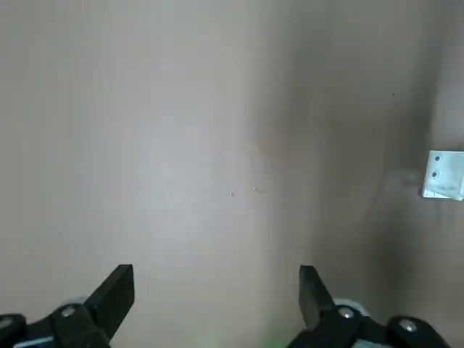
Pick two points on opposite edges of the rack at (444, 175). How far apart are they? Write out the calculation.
Physical size ≈ 10.2 cm
Edges: (441, 199), (442, 151)
Size in pixels = √((442 − 441)² + (199 − 151)²) = 48 px
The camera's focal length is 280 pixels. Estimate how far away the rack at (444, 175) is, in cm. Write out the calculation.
Distance = focal length × physical size ÷ size in pixels = 280 × 10.2 ÷ 48 = 59.5 cm
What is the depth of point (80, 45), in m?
0.527
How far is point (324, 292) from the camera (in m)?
0.112
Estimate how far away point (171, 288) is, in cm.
64.3
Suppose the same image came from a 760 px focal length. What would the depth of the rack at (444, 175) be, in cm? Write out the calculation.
Distance = focal length × physical size ÷ size in pixels = 760 × 10.2 ÷ 48 = 161.5 cm
